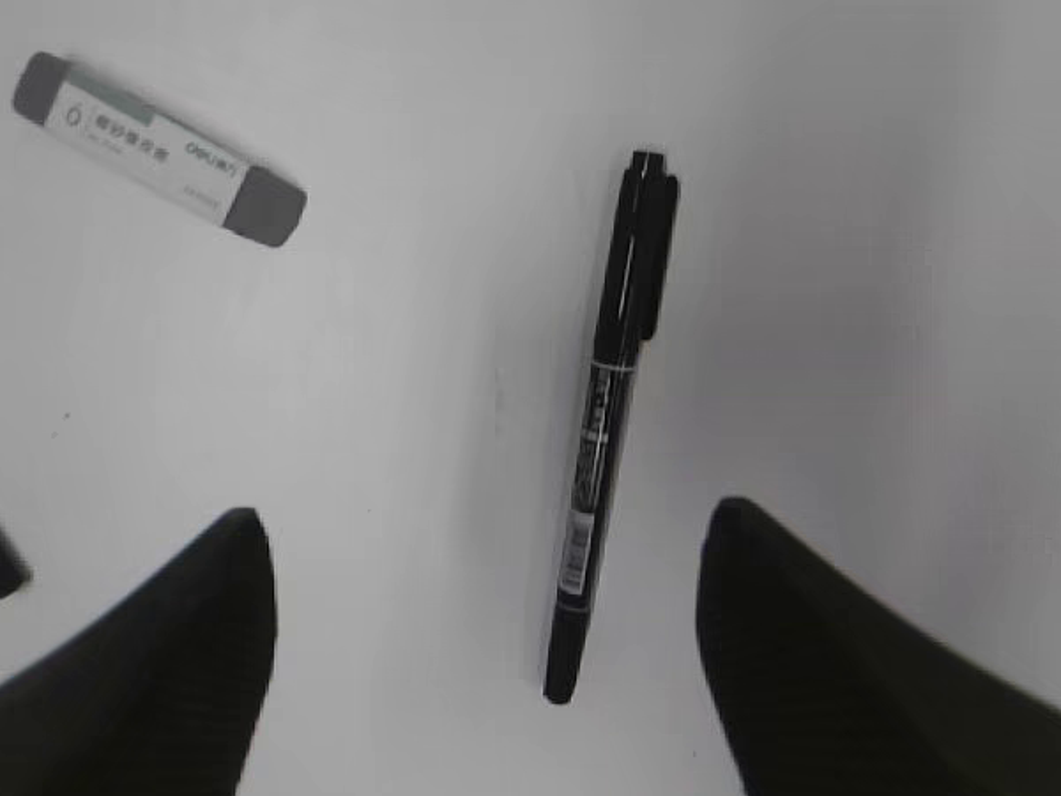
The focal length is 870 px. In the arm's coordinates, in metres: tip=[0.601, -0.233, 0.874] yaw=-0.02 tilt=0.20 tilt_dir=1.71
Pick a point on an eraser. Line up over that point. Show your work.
Eraser: at (99, 119)
Where the gripper would land: (495, 409)
Error right in the image ≈ -0.086 m
Error up in the image ≈ 0.067 m
Image right, in the arm's axes = (cos(yaw), sin(yaw)) = (cos(-0.02), sin(-0.02)) = (1.000, -0.020)
Image up, in the arm's axes = (-sin(yaw), cos(yaw)) = (0.020, 1.000)
Move = error right * image right + error up * image up = -0.086 * (1.000, -0.020) + 0.067 * (0.020, 1.000) = (-0.085, 0.069) m
Target = tip + move = (0.601, -0.233) + (-0.085, 0.069) = (0.516, -0.164) m
Distance to move = sqrt((-0.085)^2 + 0.069^2) = 0.109 m
Already lined up (within 0.02 m)? 0.109 >= 0.02, so no
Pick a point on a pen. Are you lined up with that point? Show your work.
Pen: at (626, 319)
Where the gripper would land: (495, 409)
Error right in the image ≈ 0.030 m
Error up in the image ≈ 0.024 m
Image right, in the arm's axes = (cos(yaw), sin(yaw)) = (cos(-0.02), sin(-0.02)) = (1.000, -0.020)
Image up, in the arm's axes = (-sin(yaw), cos(yaw)) = (0.020, 1.000)
Move = error right * image right + error up * image up = 0.030 * (1.000, -0.020) + 0.024 * (0.020, 1.000) = (0.030, 0.023) m
Target = tip + move = (0.601, -0.233) + (0.030, 0.023) = (0.631, -0.210) m
Distance to move = sqrt(0.030^2 + 0.023^2) = 0.038 m
Lined up (within 0.02 m)? 0.038 >= 0.02, so no
